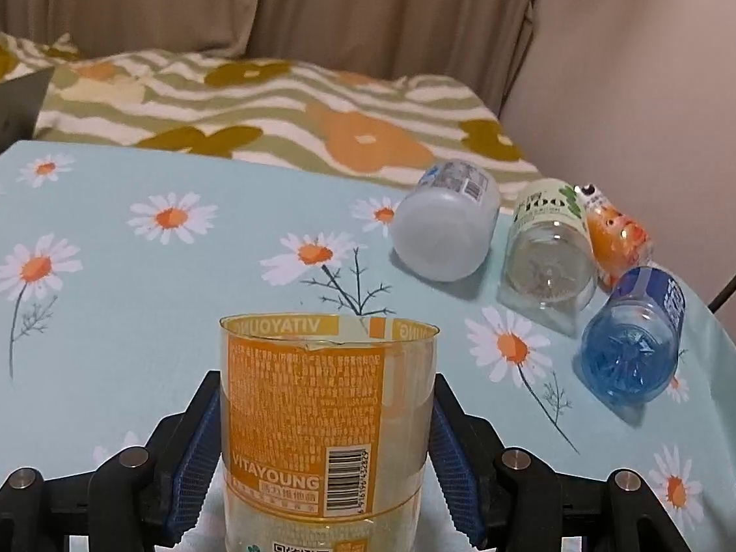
What's the depth to the daisy tablecloth at (135, 284)?
0.201 metres
Compare the depth of the flowered blanket at (265, 109) and the blue cup at (632, 336); which is closer to the camera?
the blue cup
How far is the white cup at (447, 226) located from the daisy tablecloth at (135, 284)?
0.176 metres
Would the white cup at (447, 226) make it through a 0.025 metres-wide passage? Reply YES or NO.
NO
Which is at less depth: the orange VITAYOUNG label at (327, 467) or the orange cup at (616, 235)?
the orange VITAYOUNG label
distance camera the white cup at (447, 226)
0.218 metres
